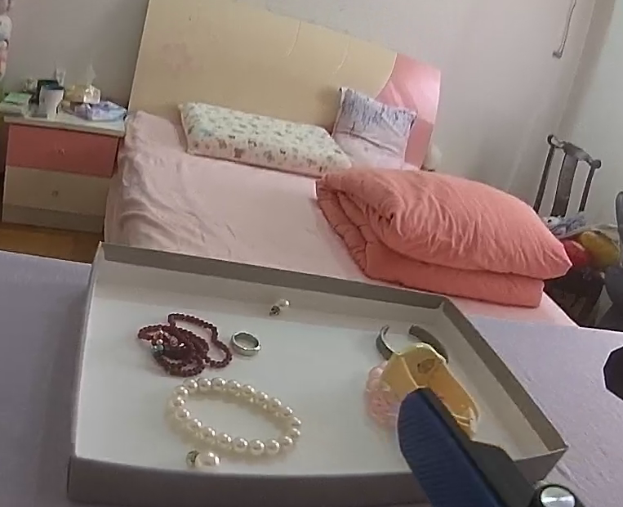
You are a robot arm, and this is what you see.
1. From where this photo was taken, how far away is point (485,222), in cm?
~135.4 cm
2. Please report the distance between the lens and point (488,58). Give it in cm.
~256.6 cm
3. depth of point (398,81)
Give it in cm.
~236.0 cm
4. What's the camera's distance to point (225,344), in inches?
~13.4 in
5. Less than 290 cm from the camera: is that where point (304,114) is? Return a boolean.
true
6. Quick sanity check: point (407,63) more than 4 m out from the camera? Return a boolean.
false
